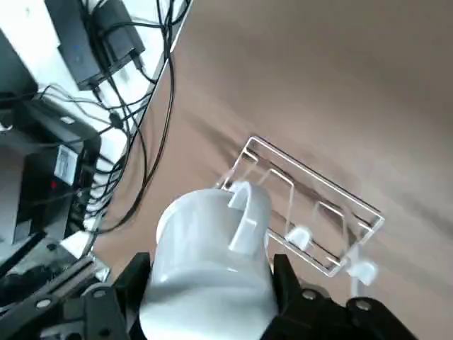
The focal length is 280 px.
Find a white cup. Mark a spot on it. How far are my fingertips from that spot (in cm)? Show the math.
Where the fingertips would meet: at (213, 263), depth: about 15.6 cm
White cup: at (209, 290), depth: about 12.3 cm
Forward = object depth - fingertip depth = 12.3 - 15.6 = -3.3 cm
Right of the fingertips: about 0.0 cm
Down from the fingertips: about 0.2 cm
Total distance = sqrt(forward^2 + right^2 + down^2) = sqrt((-3.3)^2 + 0.0^2 + 0.2^2) = 3.3 cm
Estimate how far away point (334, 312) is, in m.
0.100
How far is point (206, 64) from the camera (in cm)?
42.9
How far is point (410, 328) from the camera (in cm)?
43.6
